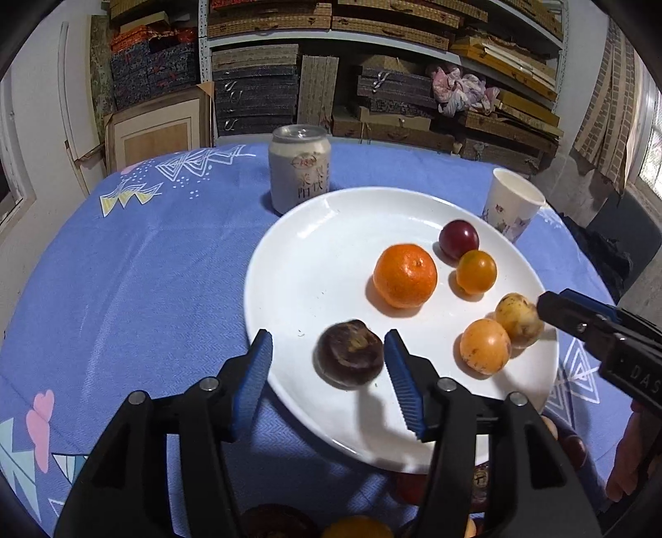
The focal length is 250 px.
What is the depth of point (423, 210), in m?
0.253
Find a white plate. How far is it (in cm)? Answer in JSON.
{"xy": [311, 267], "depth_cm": 20.3}
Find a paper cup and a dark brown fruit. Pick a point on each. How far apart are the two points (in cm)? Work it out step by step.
Paper cup: at (513, 202), depth ~ 20.5 cm
Dark brown fruit: at (348, 354), depth ~ 13.5 cm
Difference in the image plane ~ 21.6 cm
Depth difference = 20.5 - 13.5 = 7.0 cm
Straight-line distance = sqrt(difference in the image plane**2 + depth difference**2) = sqrt(21.6**2 + 7.0**2) = 22.7 cm
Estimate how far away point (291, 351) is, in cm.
14.6
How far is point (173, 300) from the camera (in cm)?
18.5
